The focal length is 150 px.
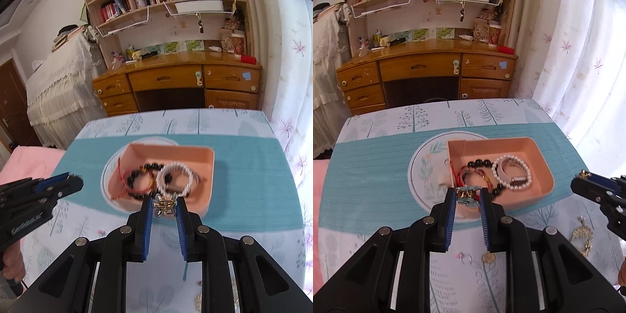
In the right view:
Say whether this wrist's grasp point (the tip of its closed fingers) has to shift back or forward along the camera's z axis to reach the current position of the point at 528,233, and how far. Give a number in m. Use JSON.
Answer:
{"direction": "back", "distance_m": 0.064}

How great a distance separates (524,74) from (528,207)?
2.511ft

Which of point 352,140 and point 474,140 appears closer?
point 474,140

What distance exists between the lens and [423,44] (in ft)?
2.562

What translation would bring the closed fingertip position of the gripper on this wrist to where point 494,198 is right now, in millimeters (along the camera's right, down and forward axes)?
(44, 44, 119)

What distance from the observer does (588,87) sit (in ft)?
1.178

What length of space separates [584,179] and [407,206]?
0.852 ft

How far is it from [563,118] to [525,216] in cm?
47.1

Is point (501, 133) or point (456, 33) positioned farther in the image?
point (456, 33)

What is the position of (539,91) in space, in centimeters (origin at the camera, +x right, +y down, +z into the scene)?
(34.4, -31.2, 61.1)

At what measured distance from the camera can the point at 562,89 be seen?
54.2 centimetres

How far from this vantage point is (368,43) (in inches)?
28.04

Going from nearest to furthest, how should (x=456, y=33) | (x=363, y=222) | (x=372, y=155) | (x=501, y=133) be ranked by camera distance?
(x=363, y=222) → (x=372, y=155) → (x=501, y=133) → (x=456, y=33)

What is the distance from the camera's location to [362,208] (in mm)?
209

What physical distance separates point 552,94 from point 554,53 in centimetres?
20.8

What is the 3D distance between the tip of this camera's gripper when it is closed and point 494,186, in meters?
0.145

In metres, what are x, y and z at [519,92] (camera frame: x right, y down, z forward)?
(0.305, -0.383, 0.798)

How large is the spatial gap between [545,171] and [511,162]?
70 mm

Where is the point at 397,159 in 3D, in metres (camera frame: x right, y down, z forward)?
(-0.151, 0.007, 0.285)

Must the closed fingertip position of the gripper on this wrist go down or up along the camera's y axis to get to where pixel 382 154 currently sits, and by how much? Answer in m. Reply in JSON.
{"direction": "up", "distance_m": 0.033}

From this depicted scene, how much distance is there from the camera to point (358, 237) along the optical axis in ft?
0.573

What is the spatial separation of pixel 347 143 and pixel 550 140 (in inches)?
21.81

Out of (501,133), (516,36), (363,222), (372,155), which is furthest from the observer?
(516,36)

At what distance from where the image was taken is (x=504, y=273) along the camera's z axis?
173 mm

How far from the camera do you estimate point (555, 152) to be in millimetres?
338

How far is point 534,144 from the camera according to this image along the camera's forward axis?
0.940 ft

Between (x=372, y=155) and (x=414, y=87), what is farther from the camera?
(x=414, y=87)
